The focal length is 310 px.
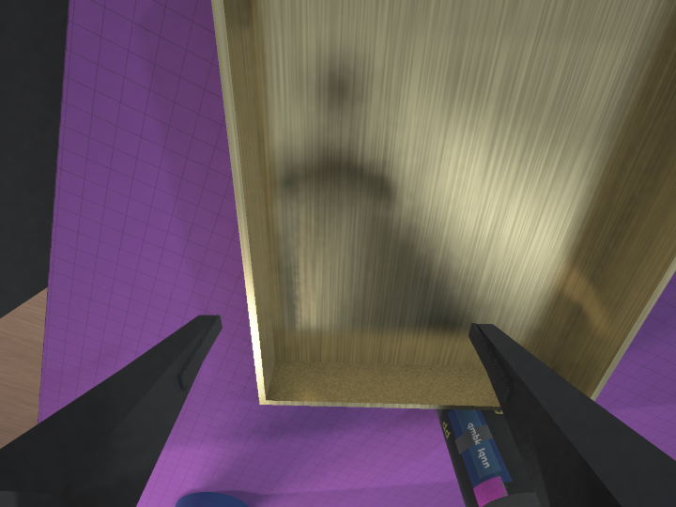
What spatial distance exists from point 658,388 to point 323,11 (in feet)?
1.256

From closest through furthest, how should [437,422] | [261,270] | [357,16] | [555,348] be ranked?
[357,16] < [261,270] < [555,348] < [437,422]

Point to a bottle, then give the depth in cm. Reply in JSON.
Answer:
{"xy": [486, 459], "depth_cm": 20.7}

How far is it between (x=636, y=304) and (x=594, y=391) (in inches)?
2.70

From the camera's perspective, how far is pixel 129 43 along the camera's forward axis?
0.506 ft

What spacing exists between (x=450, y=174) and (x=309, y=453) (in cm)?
29.5

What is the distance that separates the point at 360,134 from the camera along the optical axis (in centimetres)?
17.1

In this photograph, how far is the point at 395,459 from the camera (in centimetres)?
31.5

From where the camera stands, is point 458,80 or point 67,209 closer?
point 458,80

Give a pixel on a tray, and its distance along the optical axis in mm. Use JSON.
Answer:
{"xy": [447, 189], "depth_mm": 184}

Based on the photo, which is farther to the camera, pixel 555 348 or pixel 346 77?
pixel 555 348

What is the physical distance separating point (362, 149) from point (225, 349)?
185 mm

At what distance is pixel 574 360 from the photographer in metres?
0.230

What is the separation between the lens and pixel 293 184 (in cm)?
18.3

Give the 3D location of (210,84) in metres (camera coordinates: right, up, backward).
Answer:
(-0.066, 0.088, -0.162)

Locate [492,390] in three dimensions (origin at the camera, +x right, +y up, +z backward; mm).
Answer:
(115, -101, -231)

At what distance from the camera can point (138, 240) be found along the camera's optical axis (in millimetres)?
204

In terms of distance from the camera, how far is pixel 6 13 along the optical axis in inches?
15.61

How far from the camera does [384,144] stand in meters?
0.173
